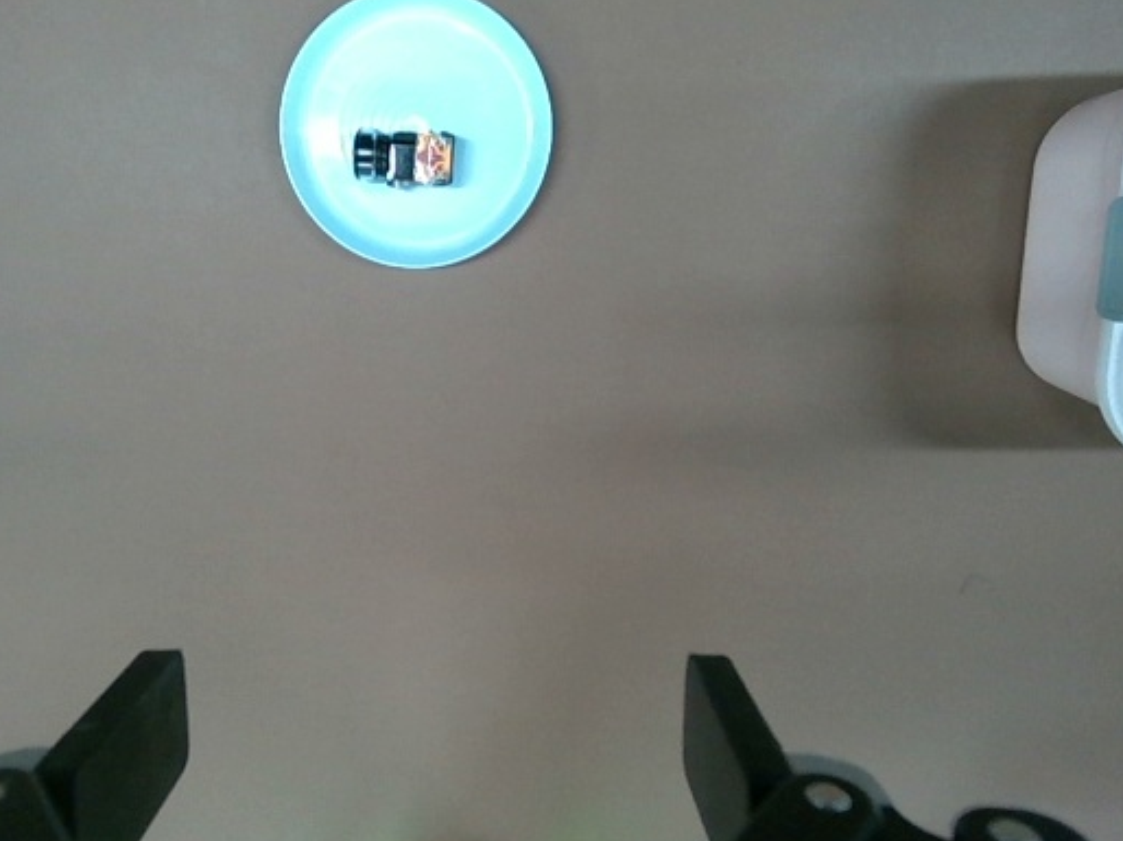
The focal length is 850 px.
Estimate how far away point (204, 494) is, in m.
0.65
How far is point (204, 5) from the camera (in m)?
0.58
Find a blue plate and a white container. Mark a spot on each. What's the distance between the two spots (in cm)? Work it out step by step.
Blue plate: at (407, 55), depth ≈ 57.3 cm
White container: at (1102, 263), depth ≈ 44.8 cm
Gap across the image ≈ 41.4 cm
Depth gap = 57.3 − 44.8 = 12.5 cm
Total distance = √(gap across the image² + depth gap²) = √(41.4² + 12.5²) = 43.2 cm
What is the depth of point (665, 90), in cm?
57.7
